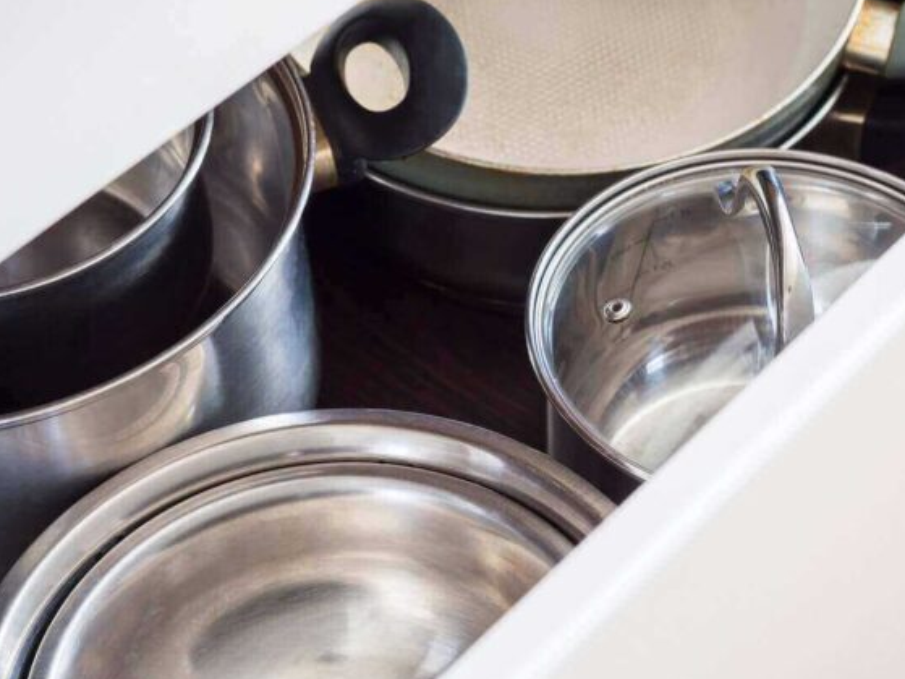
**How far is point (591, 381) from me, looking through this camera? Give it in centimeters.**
124.8 cm

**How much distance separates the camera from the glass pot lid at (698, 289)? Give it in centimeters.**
125.6 cm

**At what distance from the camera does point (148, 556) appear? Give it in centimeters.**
108.8 cm

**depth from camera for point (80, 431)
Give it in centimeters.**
106.9 cm

